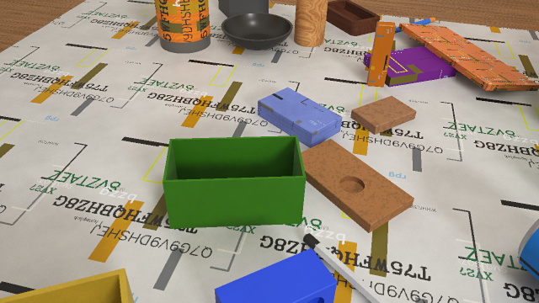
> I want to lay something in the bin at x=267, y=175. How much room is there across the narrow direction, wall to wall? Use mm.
47
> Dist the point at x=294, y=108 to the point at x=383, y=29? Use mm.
135
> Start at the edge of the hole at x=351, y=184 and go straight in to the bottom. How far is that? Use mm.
5
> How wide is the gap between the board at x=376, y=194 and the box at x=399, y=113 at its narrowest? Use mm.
48
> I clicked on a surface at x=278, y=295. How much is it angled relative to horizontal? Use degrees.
0
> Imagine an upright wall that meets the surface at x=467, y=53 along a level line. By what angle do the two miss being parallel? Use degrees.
80
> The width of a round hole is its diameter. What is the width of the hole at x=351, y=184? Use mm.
21
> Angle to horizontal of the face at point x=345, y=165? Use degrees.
0
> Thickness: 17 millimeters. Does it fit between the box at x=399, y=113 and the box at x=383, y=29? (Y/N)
Y.
